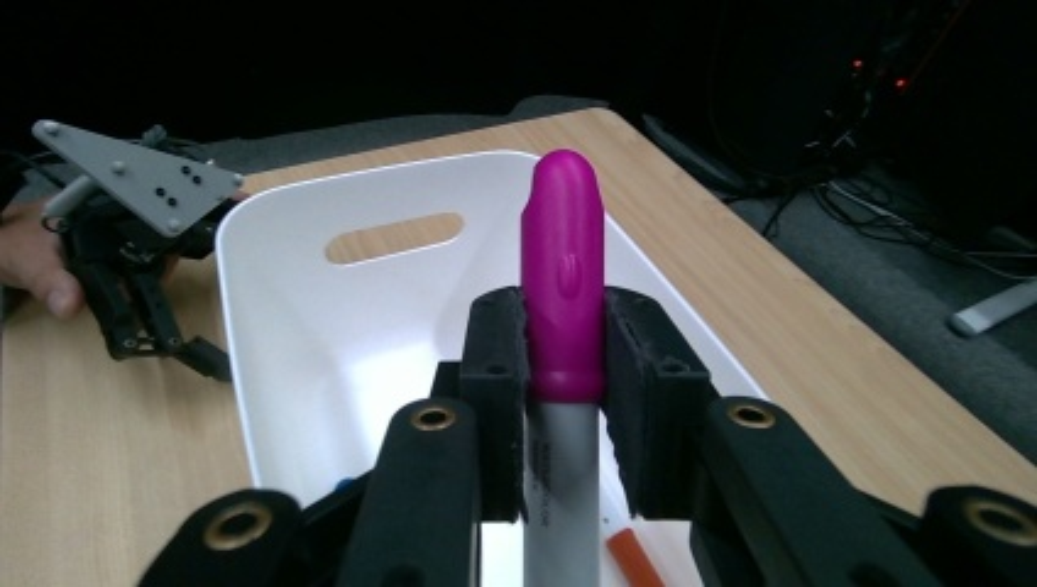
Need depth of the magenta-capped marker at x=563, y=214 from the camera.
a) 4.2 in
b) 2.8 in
a

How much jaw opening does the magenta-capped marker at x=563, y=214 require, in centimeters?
1.6 cm

